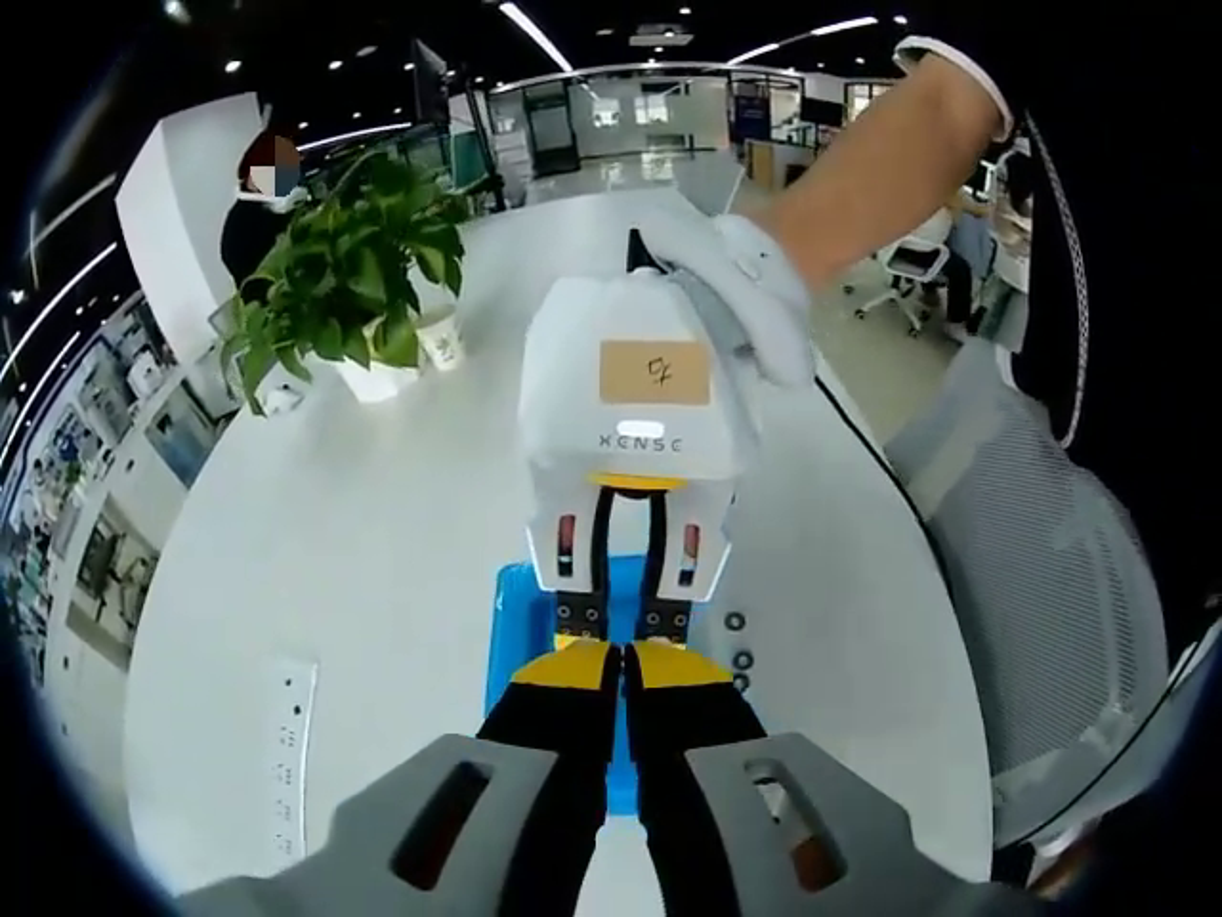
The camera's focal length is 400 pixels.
**What's the biggest dimension of the tan sticker?**
2.5 centimetres.

**Tell me if the tan sticker would slide into a 3 centimetres opening without touching the sides.**
Yes.

**Work out how far the tan sticker at 638,371 is from the blue container at 524,612.**
24.6 centimetres.

